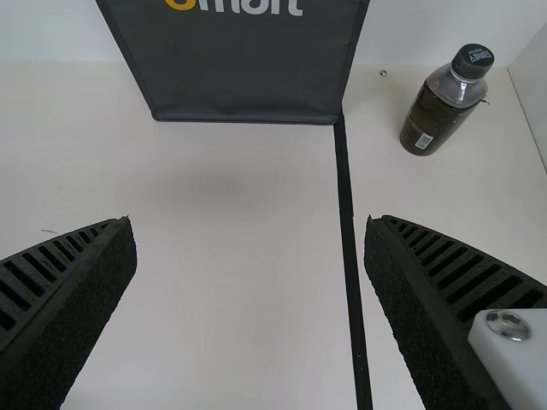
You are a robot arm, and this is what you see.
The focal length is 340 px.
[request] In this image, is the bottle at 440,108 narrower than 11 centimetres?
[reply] Yes.
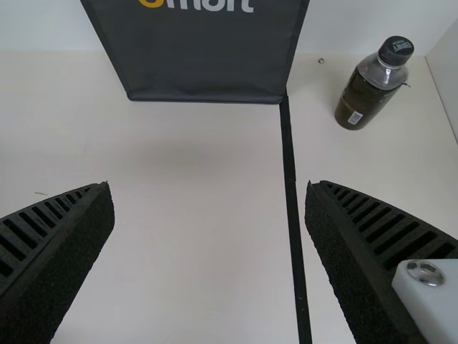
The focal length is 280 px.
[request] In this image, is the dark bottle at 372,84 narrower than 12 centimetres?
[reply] Yes.
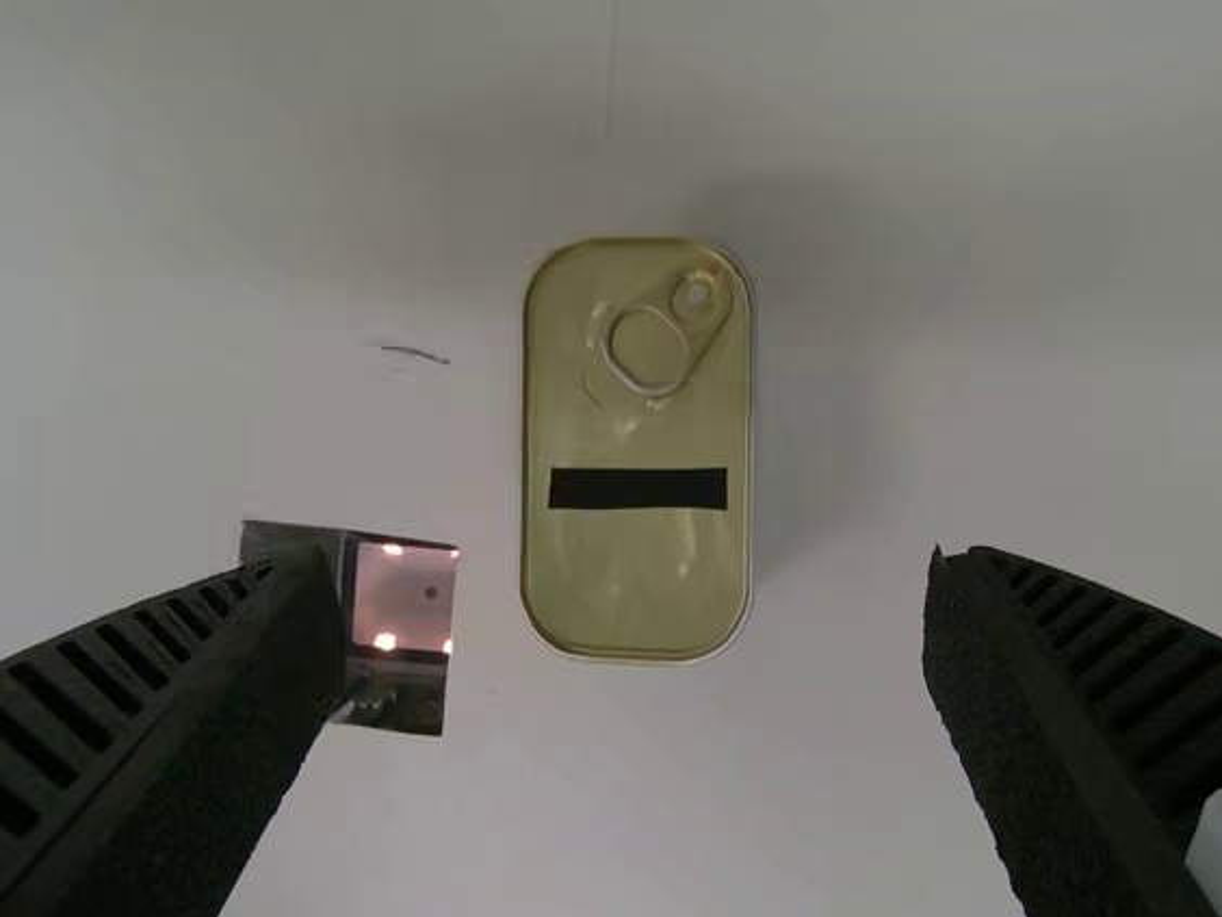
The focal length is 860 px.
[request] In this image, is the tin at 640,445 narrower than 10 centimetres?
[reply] Yes.
